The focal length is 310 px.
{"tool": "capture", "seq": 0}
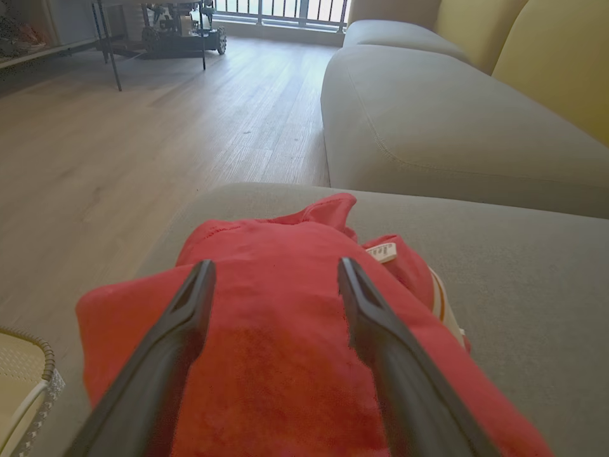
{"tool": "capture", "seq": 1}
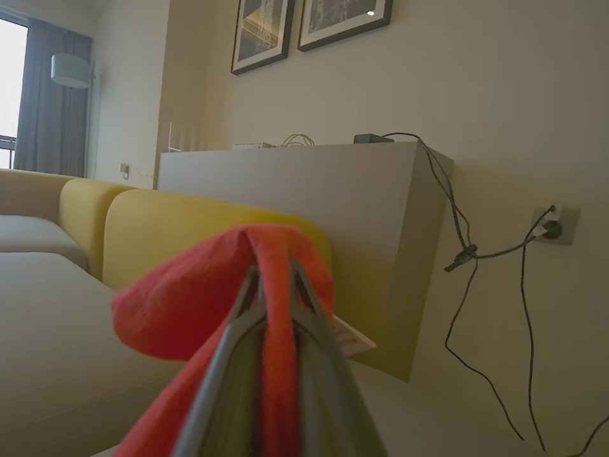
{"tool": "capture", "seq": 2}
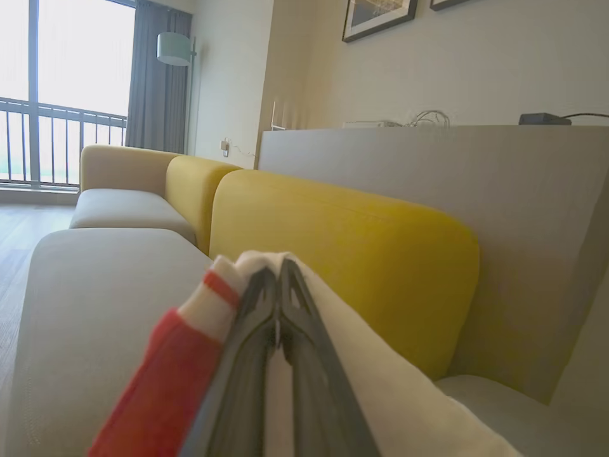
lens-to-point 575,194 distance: 60.5 centimetres
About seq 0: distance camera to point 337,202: 21.9 centimetres
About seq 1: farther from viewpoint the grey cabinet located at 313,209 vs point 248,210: the grey cabinet located at 313,209
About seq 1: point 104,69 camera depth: 222.0 centimetres
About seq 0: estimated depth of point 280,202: 35.8 centimetres
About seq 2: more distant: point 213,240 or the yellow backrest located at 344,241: point 213,240
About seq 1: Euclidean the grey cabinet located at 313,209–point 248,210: 20.1 centimetres
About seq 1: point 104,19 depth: 226.7 centimetres
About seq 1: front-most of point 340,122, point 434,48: point 434,48
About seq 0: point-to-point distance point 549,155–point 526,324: 49.2 centimetres
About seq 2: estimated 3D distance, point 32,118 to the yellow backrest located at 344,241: 300.8 centimetres
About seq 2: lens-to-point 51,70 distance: 231.3 centimetres
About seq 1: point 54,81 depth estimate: 234.6 centimetres
